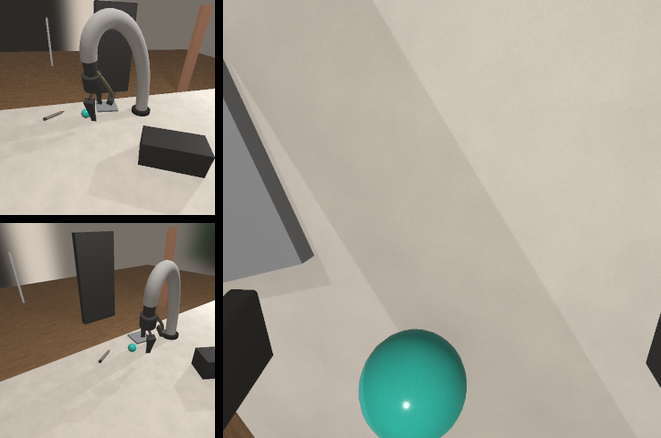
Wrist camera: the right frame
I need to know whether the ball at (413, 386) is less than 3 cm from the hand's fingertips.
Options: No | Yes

No

